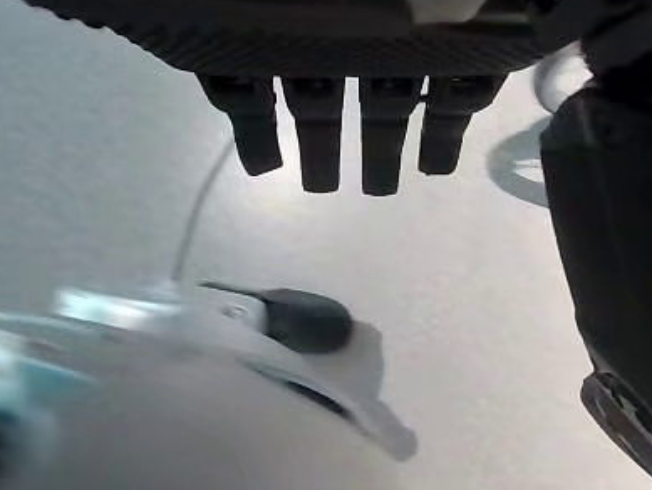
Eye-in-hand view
Along the viewing direction, how far away is pixel (x=382, y=264)?
56.5 cm
Along the viewing direction, how far away is pixel (x=431, y=344)?
55.6 cm
Along the viewing direction, how far away is pixel (x=379, y=37)?
6.6 cm
Along the viewing direction, how far away is pixel (x=565, y=148)?
9.0 cm
Along the viewing direction, how far away is pixel (x=627, y=376)?
10.9 cm
Along the viewing direction, how far away is pixel (x=196, y=161)?
57.8 cm
